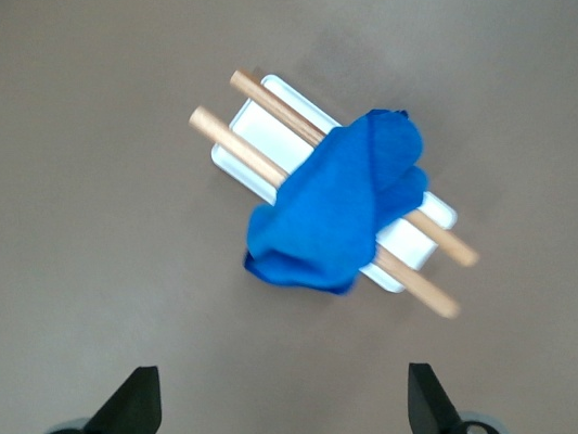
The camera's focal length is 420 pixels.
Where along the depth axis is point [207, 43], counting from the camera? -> about 42.6 centimeters
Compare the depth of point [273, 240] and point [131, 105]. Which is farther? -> point [131, 105]
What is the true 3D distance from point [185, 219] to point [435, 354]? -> about 30.3 centimeters
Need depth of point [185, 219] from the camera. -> about 44.7 centimeters
